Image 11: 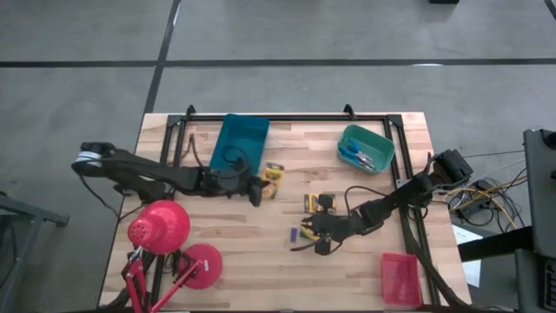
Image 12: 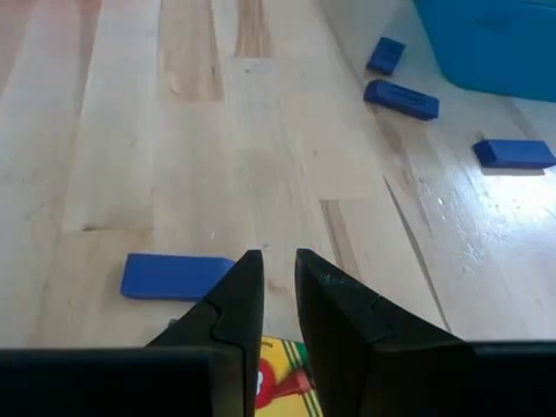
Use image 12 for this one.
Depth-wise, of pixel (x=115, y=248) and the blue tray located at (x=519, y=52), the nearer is pixel (x=115, y=248).
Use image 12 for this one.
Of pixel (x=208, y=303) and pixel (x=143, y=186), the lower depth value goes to pixel (x=208, y=303).
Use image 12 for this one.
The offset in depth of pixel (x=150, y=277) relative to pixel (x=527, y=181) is -0.088 m.
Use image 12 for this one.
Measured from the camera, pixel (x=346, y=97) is 0.268 m away.
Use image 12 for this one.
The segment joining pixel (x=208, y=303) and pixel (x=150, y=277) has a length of 0.098 m.
